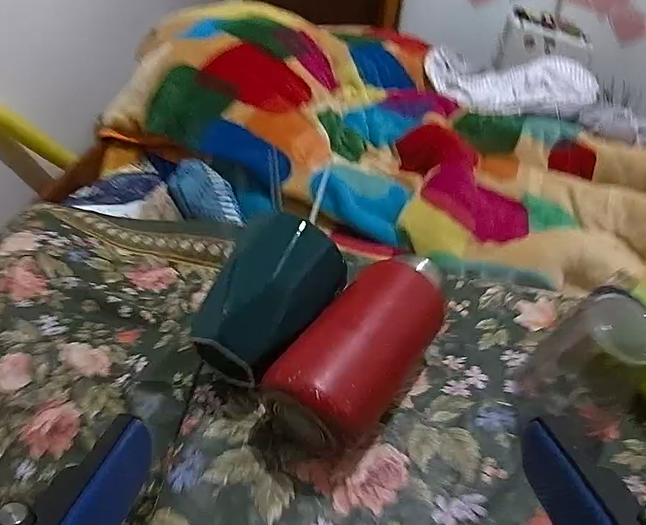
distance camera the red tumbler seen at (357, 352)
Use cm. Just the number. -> 21.9
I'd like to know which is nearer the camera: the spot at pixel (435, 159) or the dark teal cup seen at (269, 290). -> dark teal cup seen at (269, 290)
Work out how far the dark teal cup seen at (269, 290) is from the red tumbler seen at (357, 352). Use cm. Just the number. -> 5.7
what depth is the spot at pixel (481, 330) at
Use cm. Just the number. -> 29.7
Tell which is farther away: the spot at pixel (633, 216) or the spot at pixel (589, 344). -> spot at pixel (633, 216)
